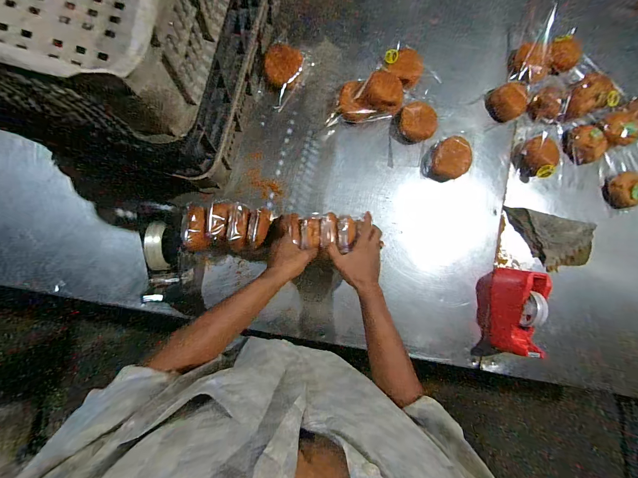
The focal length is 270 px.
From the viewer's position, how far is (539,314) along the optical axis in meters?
0.592

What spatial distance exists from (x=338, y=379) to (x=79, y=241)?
2.029 feet

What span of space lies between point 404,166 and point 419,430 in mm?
561

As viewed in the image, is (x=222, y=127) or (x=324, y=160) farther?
(x=324, y=160)

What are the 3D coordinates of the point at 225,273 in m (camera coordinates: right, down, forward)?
(-0.216, 0.080, 0.628)

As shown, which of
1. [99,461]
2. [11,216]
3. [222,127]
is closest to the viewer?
[99,461]

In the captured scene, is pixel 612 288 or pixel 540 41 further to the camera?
pixel 612 288

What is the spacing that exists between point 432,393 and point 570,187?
0.649 metres

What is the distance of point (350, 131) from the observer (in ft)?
2.255

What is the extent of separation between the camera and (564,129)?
706mm

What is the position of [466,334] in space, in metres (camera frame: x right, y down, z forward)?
(0.368, 0.240, 0.679)

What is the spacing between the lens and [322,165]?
680mm

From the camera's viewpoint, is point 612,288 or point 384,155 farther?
point 612,288

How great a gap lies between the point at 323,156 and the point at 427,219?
0.307 metres

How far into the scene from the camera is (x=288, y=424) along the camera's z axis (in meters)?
0.248

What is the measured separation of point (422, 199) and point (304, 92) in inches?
15.64

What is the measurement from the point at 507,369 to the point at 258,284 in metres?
0.631

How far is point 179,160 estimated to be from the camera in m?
0.463

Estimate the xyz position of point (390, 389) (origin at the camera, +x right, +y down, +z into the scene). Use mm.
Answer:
(120, 252, 456)

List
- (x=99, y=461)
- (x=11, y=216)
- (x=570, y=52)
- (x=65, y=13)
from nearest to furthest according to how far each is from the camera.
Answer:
(x=99, y=461)
(x=65, y=13)
(x=11, y=216)
(x=570, y=52)

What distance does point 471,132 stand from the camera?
2.384 feet

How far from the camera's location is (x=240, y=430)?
0.230 metres

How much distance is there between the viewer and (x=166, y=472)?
0.188m
